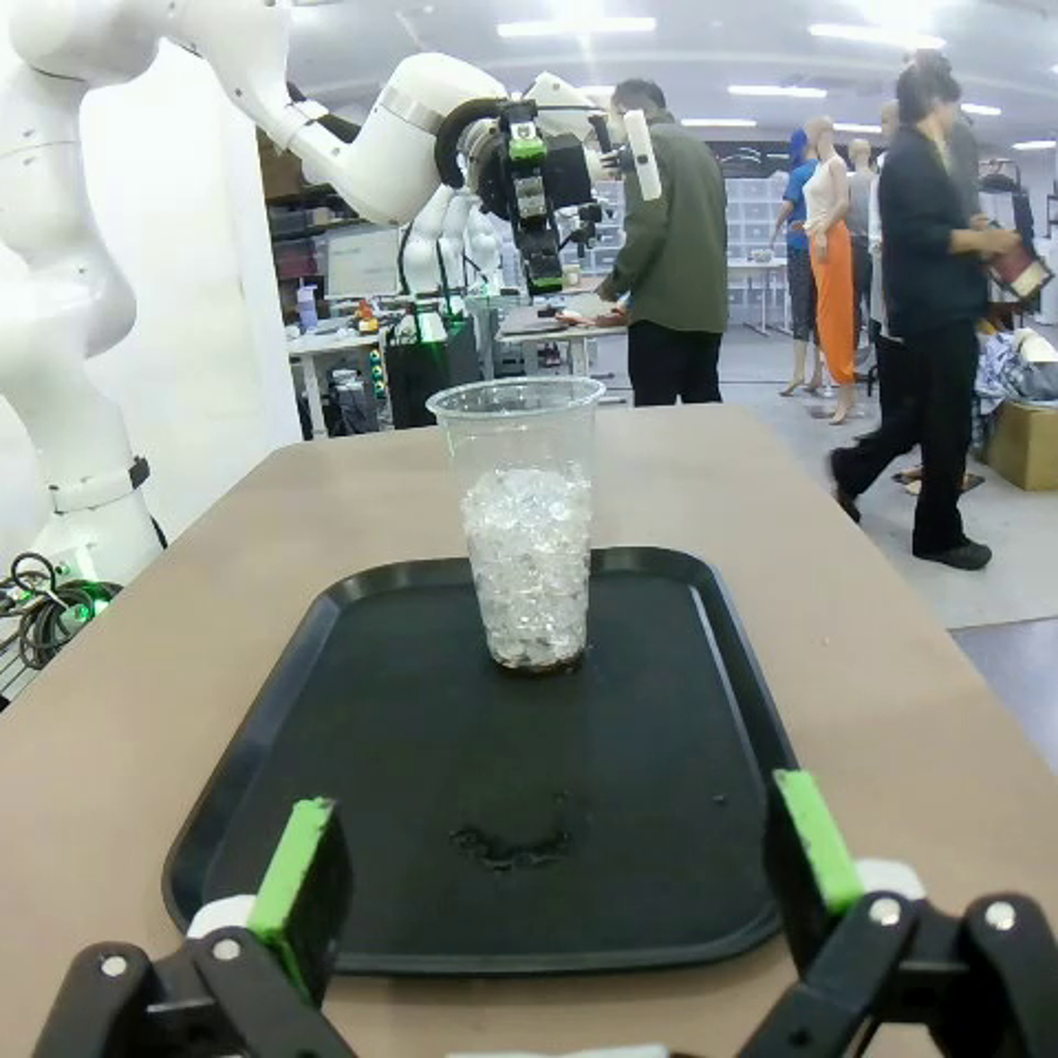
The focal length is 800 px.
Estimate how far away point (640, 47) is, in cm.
420.9
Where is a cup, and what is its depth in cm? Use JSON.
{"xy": [516, 430], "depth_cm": 35.6}
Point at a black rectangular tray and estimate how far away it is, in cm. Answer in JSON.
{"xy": [545, 825], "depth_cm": 30.6}
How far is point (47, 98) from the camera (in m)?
0.655
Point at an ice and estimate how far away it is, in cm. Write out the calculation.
Pixel: (525, 512)
Edges: (472, 568), (587, 568)
Apparent span = 587 - 472 = 115 px
Actual span ~ 5.7 cm
Depth = focal length * actual span / apparent span = 800 * 5.7 / 115 = 39.7 cm
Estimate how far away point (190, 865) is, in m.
0.297
